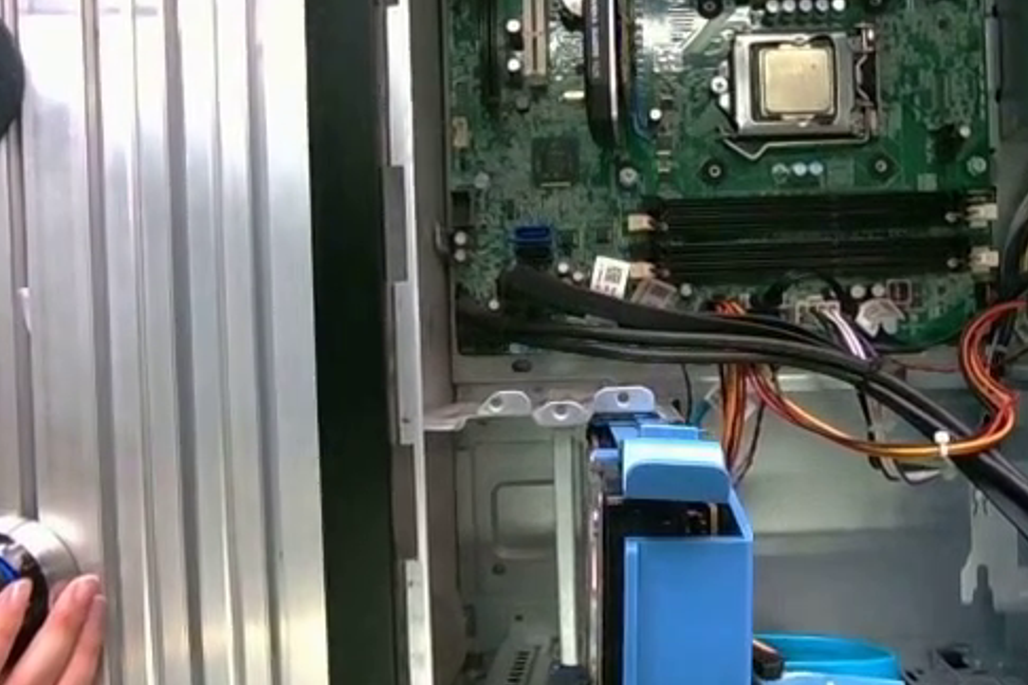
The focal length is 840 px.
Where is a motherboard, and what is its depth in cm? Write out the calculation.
Position in the image: (718, 70)
Edge pixels: (451, 96), (988, 96)
Size in pixels = 988 - 451 = 537 px
Real size: about 24.1 cm
Depth = focal length * real size / size in pixels = 840 * 24.1 / 537 = 37.7 cm
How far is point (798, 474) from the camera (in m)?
0.392
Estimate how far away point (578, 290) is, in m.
0.306
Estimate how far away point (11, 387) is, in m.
0.398
